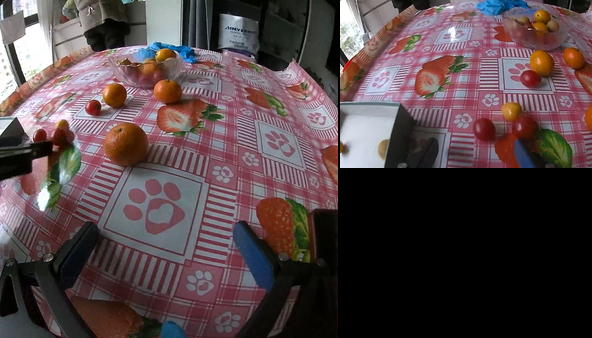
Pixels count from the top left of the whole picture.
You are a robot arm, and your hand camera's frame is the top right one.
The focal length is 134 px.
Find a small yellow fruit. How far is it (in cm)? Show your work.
Pixel: (511, 110)
Opposite edges: (503, 116), (519, 104)
Size in the image = √((519 - 503)² + (116 - 104)²) = 20 px
Real size ≈ 2.0 cm
Depth = focal length · real size / size in the image = 134 · 2.0 / 20 = 13.4 cm
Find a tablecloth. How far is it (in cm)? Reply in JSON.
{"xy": [474, 64], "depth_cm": 19.7}
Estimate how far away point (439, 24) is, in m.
0.315
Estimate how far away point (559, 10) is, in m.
0.347
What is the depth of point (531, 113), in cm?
14.3
